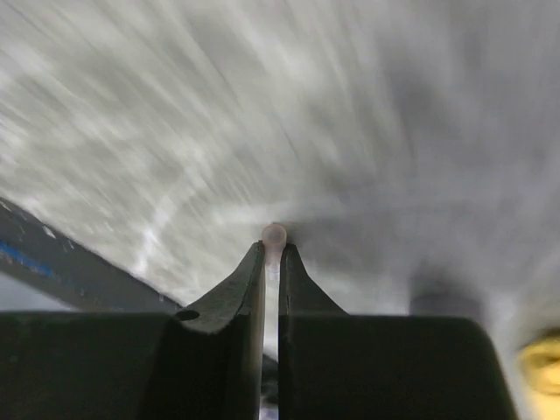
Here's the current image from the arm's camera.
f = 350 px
**Question:** What's the range from the camera to the spot at pixel (345, 204)? Give it in mm. Digits only.
**Answer:** 124

**Question:** what is distance between the spot at pixel (421, 85) and the spot at pixel (391, 239)
Give it in mm. Digits only.
**Answer:** 63

**Question:** Is the spot at pixel (243, 140) or the spot at pixel (68, 227) the nearer one?
**Answer:** spot at pixel (243, 140)

**Question:** For this image, determine the depth of the spot at pixel (391, 239). Give it in mm. Digits only.
**Answer:** 132

**Question:** From where this photo was taken, how far away is the spot at pixel (456, 234)? Give it in mm. Digits only.
**Answer:** 122

**Question:** Could you figure out which of the spot at pixel (193, 204) and the spot at pixel (421, 85) is farther away?
**Answer:** spot at pixel (193, 204)

